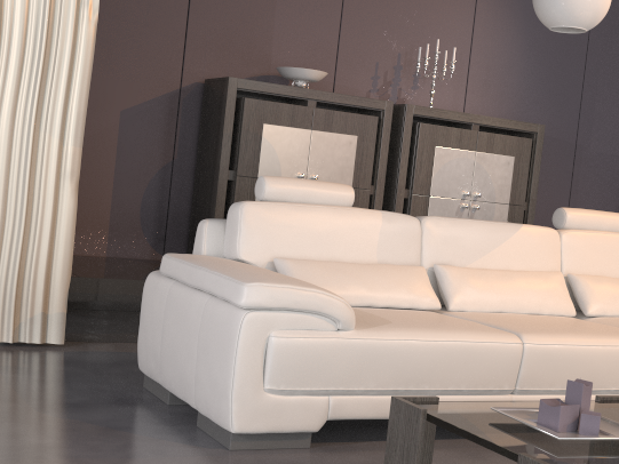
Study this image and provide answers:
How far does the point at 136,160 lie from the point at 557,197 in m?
3.11

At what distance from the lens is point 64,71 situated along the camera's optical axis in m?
4.37

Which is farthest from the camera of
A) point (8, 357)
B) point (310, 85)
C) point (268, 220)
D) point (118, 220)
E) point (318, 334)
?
point (310, 85)

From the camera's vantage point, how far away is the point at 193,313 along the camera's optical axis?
11.1ft

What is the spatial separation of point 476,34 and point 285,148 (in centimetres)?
182

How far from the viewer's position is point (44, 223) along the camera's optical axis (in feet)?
14.4

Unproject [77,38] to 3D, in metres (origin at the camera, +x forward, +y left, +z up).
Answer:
(4.41, 1.02, 0.85)

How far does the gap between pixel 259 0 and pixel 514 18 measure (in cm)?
190

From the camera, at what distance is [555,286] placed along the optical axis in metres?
4.31

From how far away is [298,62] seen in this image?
6.17 m

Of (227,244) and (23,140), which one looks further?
(23,140)

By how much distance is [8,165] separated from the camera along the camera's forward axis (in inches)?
170

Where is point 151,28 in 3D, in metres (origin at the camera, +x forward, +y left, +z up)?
(5.73, 0.90, 1.16)

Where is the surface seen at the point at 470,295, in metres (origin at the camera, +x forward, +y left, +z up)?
(4.07, -0.65, -0.25)

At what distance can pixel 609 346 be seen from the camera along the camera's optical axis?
147 inches

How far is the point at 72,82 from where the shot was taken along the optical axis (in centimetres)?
441

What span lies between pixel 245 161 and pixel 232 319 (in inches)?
102

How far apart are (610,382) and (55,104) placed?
2.55 metres

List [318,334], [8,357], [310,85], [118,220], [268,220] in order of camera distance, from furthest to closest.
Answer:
[310,85] > [118,220] > [8,357] > [268,220] > [318,334]

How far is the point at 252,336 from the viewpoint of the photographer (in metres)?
3.09

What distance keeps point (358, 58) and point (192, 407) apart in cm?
349

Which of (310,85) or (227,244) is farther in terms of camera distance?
(310,85)

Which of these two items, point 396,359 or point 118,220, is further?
point 118,220
